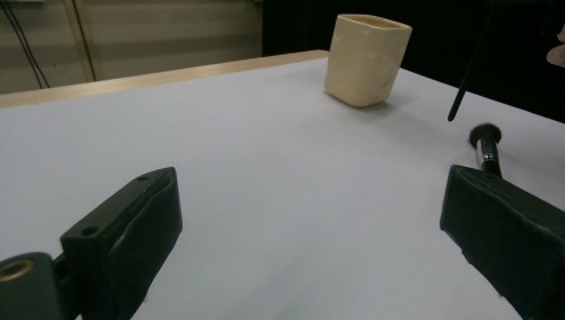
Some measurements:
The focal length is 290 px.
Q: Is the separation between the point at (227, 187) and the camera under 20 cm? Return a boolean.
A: False
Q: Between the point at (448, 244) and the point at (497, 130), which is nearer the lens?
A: The point at (448, 244).
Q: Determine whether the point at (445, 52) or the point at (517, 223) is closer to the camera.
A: The point at (517, 223).
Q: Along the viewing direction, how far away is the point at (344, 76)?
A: About 40 cm.
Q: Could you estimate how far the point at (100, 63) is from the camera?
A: About 130 cm.
